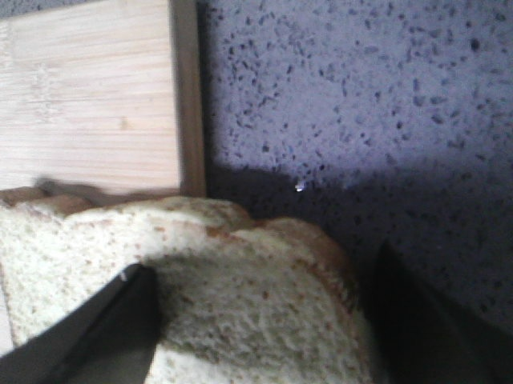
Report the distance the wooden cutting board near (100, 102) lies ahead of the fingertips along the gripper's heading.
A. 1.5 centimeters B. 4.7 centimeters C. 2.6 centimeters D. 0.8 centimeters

B. 4.7 centimeters

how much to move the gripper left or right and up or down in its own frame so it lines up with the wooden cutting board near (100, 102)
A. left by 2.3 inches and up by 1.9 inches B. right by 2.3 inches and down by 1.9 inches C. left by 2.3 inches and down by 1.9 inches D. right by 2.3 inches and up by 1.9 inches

A. left by 2.3 inches and up by 1.9 inches

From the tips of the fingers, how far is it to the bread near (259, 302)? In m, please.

0.006 meters

